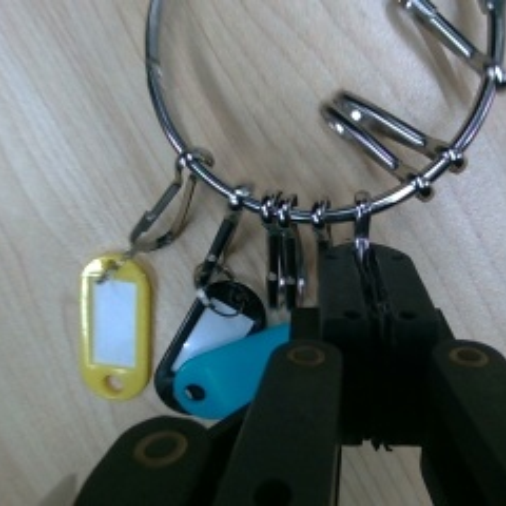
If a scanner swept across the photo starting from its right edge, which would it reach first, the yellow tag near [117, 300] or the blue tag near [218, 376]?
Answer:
The blue tag.
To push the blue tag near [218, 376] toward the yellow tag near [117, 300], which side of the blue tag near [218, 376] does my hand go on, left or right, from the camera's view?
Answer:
Right.
